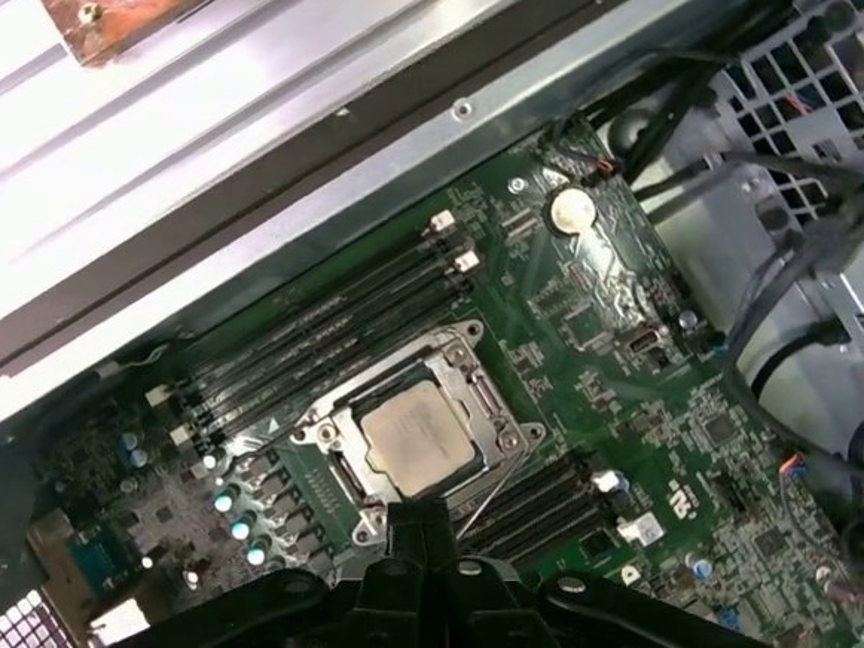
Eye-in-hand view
camera range to the cpu (centimeters) = 26.5
width of the cpu in scene (centimeters) = 4.4
